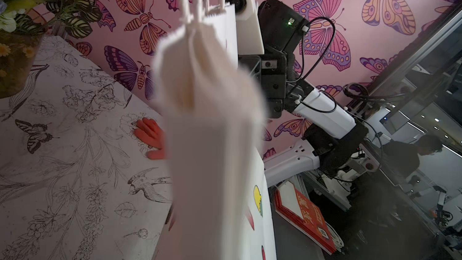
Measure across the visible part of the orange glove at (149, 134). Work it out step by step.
Actual span ≈ 13.7 cm
Endpoints: (141, 119), (163, 158)
Span in the image = √((163 - 141)² + (158 - 119)²) = 45 px
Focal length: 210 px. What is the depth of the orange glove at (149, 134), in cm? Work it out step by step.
Distance from the camera = focal length · actual span / span in the image = 210 · 13.7 / 45 = 63.9 cm
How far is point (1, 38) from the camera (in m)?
0.399
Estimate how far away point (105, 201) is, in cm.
44.1
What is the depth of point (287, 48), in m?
0.297
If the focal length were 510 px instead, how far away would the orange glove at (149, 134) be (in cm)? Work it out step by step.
Distance from the camera = focal length · actual span / span in the image = 510 · 13.7 / 45 = 155.3 cm
